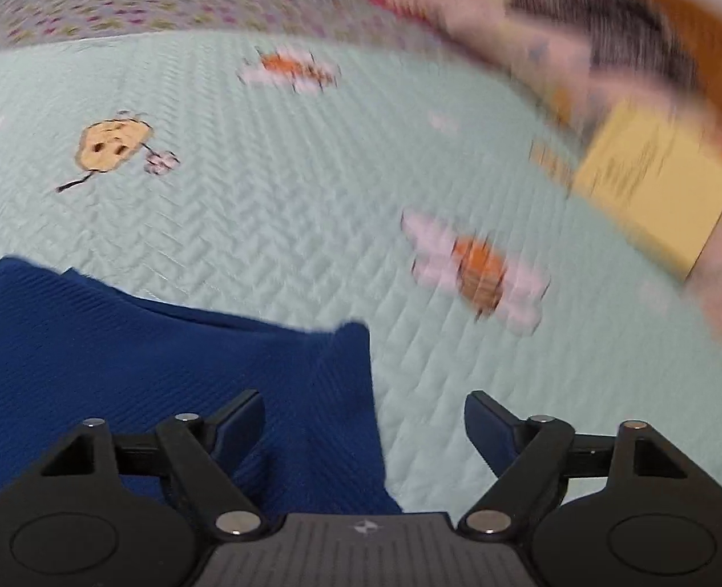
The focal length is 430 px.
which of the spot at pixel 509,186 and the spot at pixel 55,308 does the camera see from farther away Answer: the spot at pixel 509,186
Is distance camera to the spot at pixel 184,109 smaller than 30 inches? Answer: yes
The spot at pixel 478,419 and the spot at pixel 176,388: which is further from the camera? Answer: the spot at pixel 176,388
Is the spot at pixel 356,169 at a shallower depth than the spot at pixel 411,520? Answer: no
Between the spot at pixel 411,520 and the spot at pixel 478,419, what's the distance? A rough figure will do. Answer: 3 inches
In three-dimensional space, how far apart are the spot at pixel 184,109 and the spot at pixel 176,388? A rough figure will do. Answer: 14 inches
